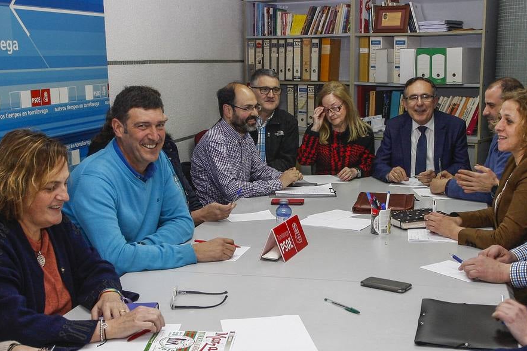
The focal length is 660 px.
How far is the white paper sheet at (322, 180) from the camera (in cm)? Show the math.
Endpoints: (302, 180), (340, 180)
Physical size: about 26.1 cm
Apparent size = 340 - 302 = 38 px
Distance = focal length * physical size / apparent size = 660 * 26.1 / 38 = 453.3 cm
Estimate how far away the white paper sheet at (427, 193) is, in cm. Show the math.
Endpoints: (414, 196), (446, 195)
Physical size: about 19.2 cm
Apparent size = sqrt((446 - 414)^2 + (196 - 195)^2) = 32 px
Distance = focal length * physical size / apparent size = 660 * 19.2 / 32 = 396.0 cm
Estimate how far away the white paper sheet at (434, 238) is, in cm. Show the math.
Endpoints: (407, 240), (456, 241)
Physical size: about 22.0 cm
Apparent size = sqrt((456 - 407)^2 + (241 - 240)^2) = 49 px
Distance = focal length * physical size / apparent size = 660 * 22.0 / 49 = 296.3 cm
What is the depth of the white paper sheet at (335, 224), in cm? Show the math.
Endpoints: (301, 220), (368, 225)
Physical size: about 33.0 cm
Apparent size = sqrt((368 - 301)^2 + (225 - 220)^2) = 67 px
Distance = focal length * physical size / apparent size = 660 * 33.0 / 67 = 325.1 cm
